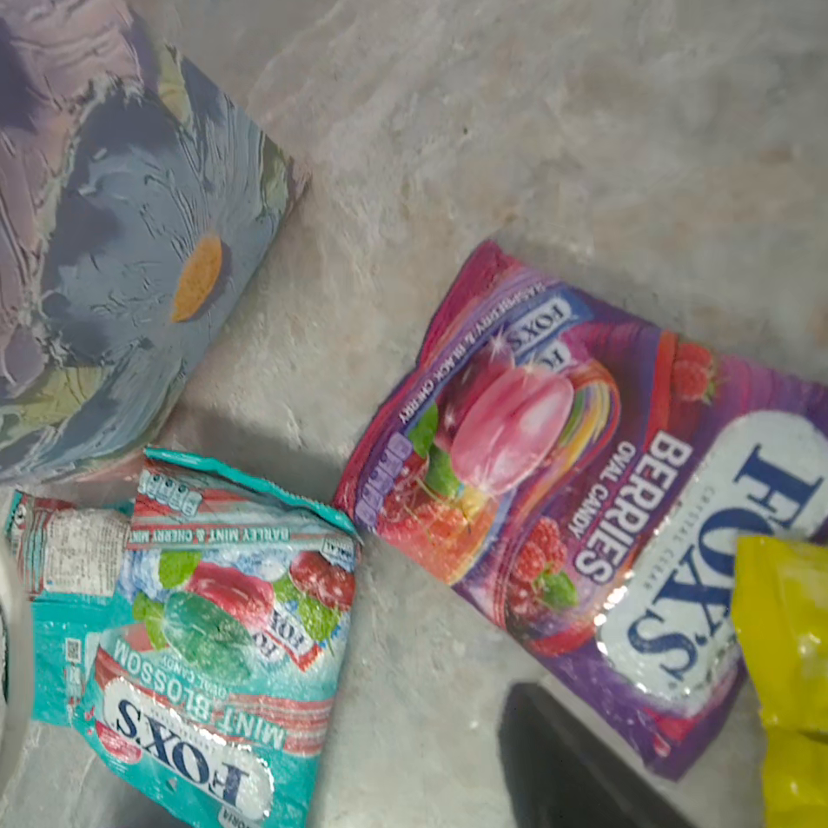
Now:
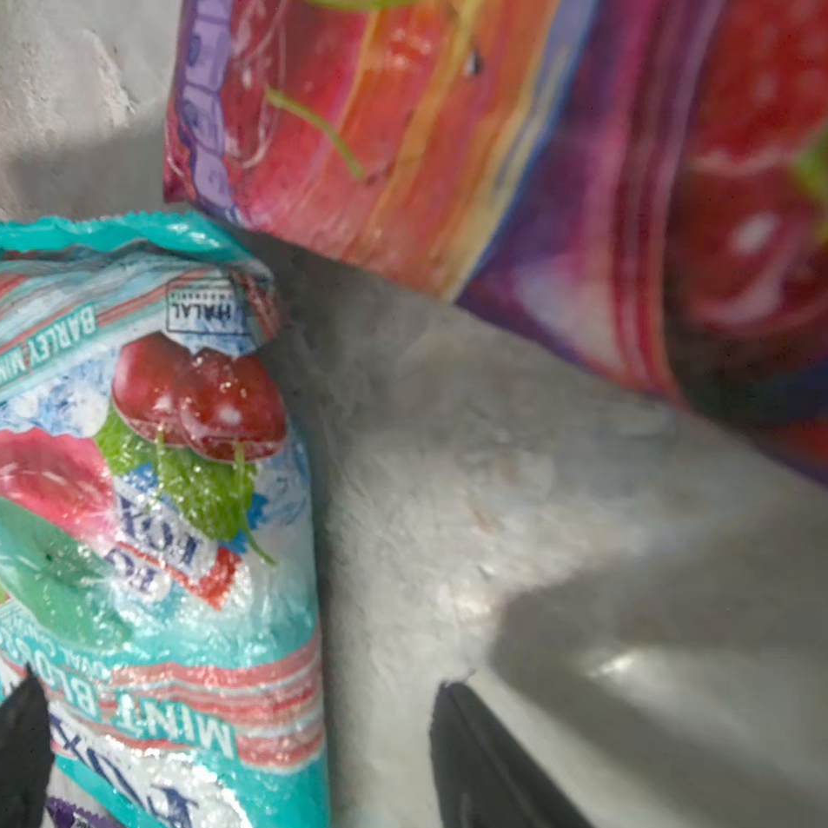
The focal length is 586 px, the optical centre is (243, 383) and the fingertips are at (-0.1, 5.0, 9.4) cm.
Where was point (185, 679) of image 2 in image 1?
[268, 704]
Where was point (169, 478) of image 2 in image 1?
[303, 608]
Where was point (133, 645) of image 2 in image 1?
[247, 682]
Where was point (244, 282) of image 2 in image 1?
[357, 545]
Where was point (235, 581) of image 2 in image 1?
[316, 659]
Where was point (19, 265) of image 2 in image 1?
[234, 488]
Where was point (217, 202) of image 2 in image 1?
[364, 521]
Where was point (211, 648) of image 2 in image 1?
[290, 689]
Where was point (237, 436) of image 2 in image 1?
[338, 600]
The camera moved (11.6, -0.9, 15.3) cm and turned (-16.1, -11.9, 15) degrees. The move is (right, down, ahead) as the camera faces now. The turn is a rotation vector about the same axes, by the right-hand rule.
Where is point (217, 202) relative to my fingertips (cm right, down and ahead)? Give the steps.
In image 1: (364, 521)
Lens distortion: small
With the camera's turn undone = (364, 521) rotated by (16.1, 11.9, -15) degrees = (506, 305)
Shift in x = 506 - 217 = 289 px
Pixels from centre = 506 - 243 = 263 px
Depth = (focal length * move right - pixels from centre * move ahead) / shift = (586 * 11.6 - 263 * 15.3) / 289 = (6797.6 - 4023.9) / 289 = 2773.7 / 289 = 9.6 cm
Right of the camera ~ -0.4 cm
Down from the camera ~ -2.8 cm
From the fingertips = (right, down, depth) - fingertips = (-0.4, -2.8, 9.6) - (-0.1, 5.0, 9.4) = (-0.3, -7.8, 0.2) cm
Would closing now pinch that exact spot? no
